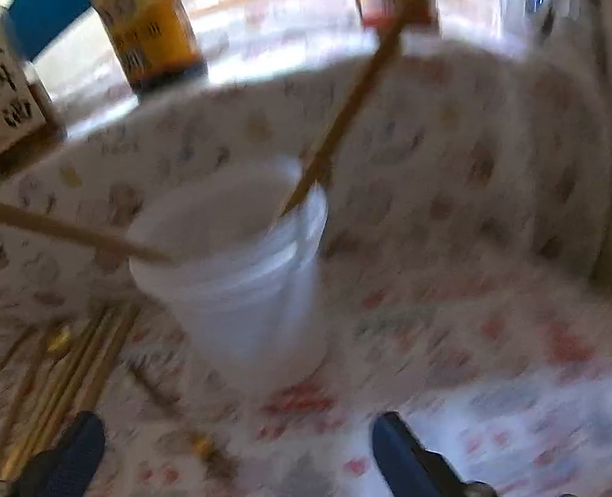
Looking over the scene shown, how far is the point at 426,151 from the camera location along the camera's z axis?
9.61 inches

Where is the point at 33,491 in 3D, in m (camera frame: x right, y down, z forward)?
(-0.059, 0.052, 0.050)

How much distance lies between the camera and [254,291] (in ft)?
0.472

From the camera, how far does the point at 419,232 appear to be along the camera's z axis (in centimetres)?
28.6

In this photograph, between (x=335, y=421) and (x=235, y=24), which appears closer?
(x=335, y=421)

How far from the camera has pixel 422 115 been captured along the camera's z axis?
229mm

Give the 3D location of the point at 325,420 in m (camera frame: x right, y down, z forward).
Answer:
(0.013, 0.089, 0.178)

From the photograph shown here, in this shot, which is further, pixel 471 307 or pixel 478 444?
pixel 471 307

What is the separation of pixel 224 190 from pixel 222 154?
0.039m

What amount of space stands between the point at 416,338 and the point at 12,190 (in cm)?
30.2

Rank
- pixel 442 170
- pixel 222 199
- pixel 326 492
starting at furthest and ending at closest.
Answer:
pixel 442 170 → pixel 222 199 → pixel 326 492

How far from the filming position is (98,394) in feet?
0.691

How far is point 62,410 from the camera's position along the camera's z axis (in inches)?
7.89

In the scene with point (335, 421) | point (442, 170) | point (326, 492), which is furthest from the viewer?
point (442, 170)

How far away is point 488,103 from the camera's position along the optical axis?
0.225 meters

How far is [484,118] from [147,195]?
0.245 meters

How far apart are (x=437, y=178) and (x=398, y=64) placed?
88 mm

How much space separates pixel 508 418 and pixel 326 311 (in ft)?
0.446

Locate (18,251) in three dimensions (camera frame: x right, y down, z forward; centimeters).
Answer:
(-23.0, -0.8, 23.1)

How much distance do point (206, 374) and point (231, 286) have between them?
0.107 metres

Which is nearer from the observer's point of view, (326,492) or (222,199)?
(326,492)

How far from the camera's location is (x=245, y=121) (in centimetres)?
21.8

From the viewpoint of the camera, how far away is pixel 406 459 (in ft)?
0.267
